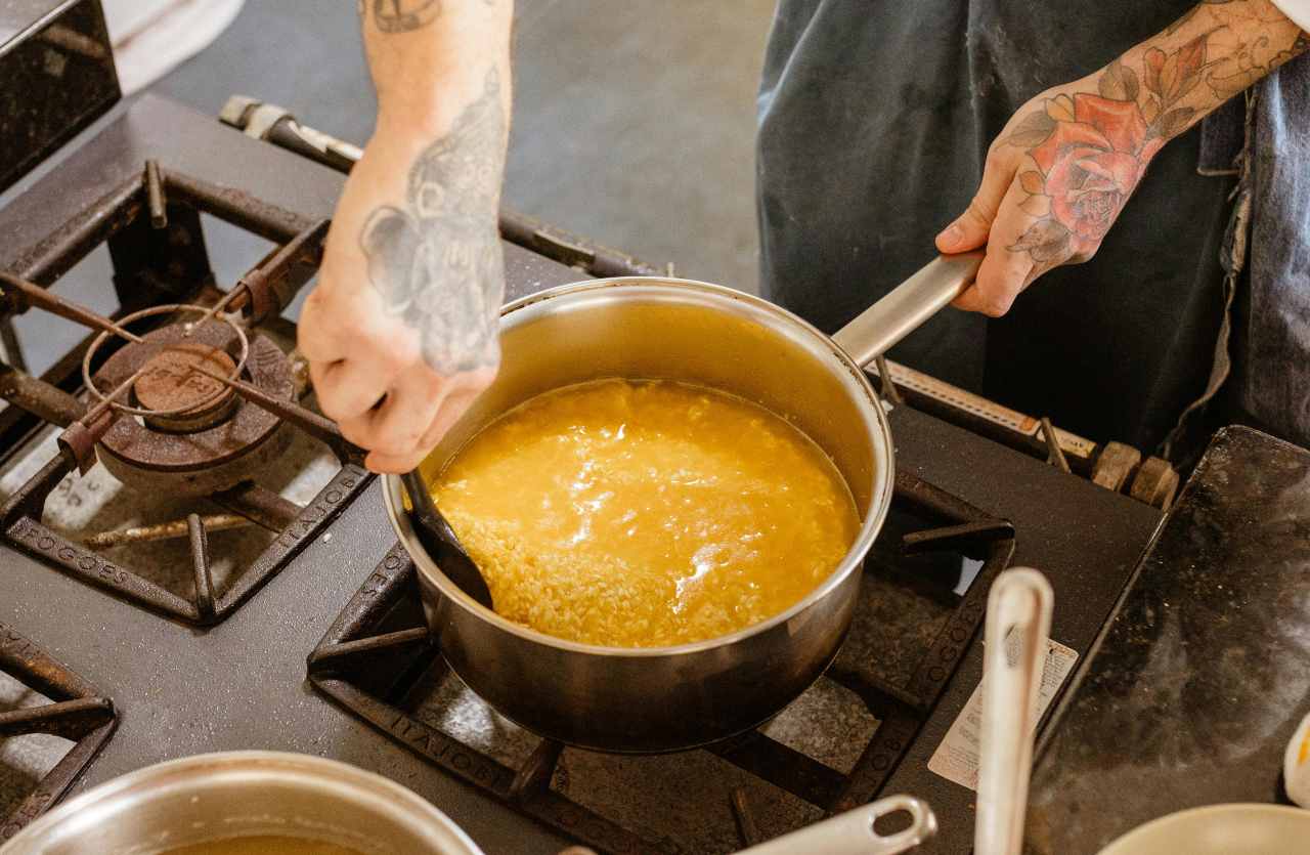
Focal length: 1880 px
**Question:** Wider than 3 inches? I mean the burner cap.
**Answer:** no

**Question:** How wide is the pot rim seen at x=709, y=643, so I know how far to open the claw in inches? Just the number.
**Answer:** 8.8

**Question:** How far from the camera would you say the pot rim seen at x=709, y=643 is in inches? Just the number.
**Answer:** 31.9

**Question:** Depth of the burner cap from the viewer in inches? Just the number.
**Answer:** 40.3

